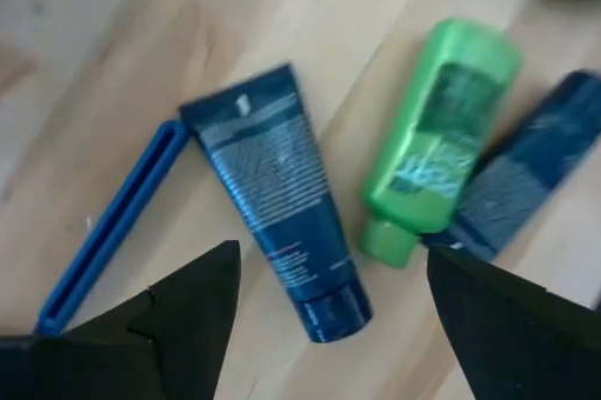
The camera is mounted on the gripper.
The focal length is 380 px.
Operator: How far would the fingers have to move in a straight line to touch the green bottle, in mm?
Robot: 64
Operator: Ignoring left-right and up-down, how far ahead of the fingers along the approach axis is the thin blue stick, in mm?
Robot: 26
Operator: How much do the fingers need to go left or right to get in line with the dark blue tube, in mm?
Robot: 18 to the left
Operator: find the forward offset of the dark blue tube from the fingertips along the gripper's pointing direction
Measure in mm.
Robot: 31
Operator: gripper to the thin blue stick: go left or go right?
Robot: left
